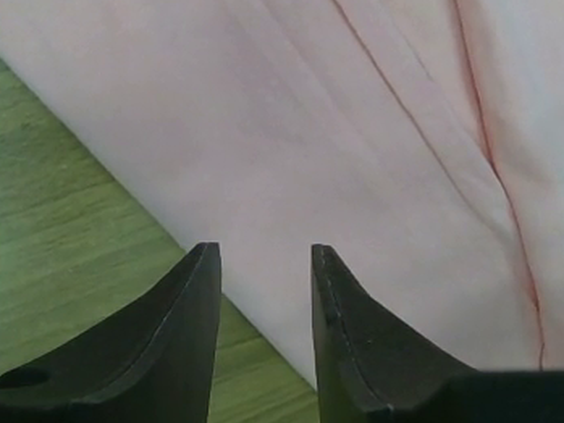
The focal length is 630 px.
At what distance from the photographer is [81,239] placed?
0.658 feet

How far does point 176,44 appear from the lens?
18.6 centimetres

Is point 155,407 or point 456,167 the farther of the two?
point 456,167

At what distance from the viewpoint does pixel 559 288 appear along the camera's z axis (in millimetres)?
270

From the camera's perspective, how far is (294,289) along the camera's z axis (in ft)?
0.751

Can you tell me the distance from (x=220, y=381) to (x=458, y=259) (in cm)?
10.2

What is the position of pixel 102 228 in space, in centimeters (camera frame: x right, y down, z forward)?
(-5.7, 0.5, 20.1)

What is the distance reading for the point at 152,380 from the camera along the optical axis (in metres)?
0.078

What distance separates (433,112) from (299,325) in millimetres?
91

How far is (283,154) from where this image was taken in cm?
20.8

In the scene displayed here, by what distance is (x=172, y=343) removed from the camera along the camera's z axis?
9.0 centimetres

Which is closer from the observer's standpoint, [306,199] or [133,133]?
[133,133]

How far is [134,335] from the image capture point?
3.60 inches

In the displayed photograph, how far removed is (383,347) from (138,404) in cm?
3.4

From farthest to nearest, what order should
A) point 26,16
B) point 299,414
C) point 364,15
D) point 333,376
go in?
point 299,414, point 364,15, point 26,16, point 333,376

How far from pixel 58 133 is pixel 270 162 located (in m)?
0.066

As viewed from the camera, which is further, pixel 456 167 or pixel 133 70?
pixel 456 167

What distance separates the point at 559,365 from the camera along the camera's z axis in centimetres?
28.7

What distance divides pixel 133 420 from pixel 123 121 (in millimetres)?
133

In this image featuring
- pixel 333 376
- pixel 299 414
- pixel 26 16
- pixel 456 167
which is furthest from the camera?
pixel 299 414

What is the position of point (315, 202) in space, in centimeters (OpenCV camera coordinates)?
(1.2, -0.3, 21.7)

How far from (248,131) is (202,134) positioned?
0.015 meters

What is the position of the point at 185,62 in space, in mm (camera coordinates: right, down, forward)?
(-29, -45, 188)
